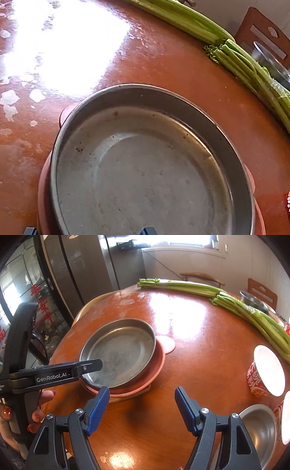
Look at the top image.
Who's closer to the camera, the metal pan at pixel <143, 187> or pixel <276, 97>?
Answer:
The metal pan at pixel <143, 187>.
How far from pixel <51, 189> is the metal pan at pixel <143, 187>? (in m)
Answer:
About 0.064 meters.
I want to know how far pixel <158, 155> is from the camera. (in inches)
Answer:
About 6.5 inches.
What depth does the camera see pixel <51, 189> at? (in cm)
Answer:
About 9.6 centimeters.
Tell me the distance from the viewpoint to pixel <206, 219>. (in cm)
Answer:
About 15.3 centimeters.
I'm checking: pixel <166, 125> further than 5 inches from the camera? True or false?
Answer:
True.
